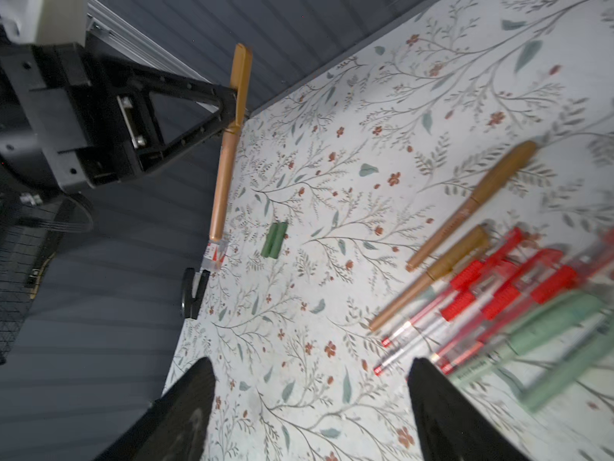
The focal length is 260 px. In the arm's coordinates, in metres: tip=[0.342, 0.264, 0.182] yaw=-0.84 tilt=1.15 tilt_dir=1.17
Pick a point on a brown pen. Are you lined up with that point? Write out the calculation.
Brown pen: pixel (522, 152)
Spot straight below the gripper: (462, 378)
Gap right in the picture ≈ 0.088 m
Gap up in the picture ≈ 0.151 m
Picture right, in the arm's axes = (cos(yaw), sin(yaw)) = (cos(-0.84), sin(-0.84)) = (0.667, -0.745)
Picture up, in the arm's axes = (-sin(yaw), cos(yaw)) = (0.745, 0.667)
Move = gap right * picture right + gap up * picture up = 0.088 * (0.667, -0.745) + 0.151 * (0.745, 0.667) = (0.171, 0.035) m
Target = tip + move = (0.342, 0.264) + (0.171, 0.035) = (0.513, 0.299) m
Distance to move = sqrt(0.171^2 + 0.035^2) = 0.175 m
Lined up (within 0.02 m)? 0.175 >= 0.02, so no
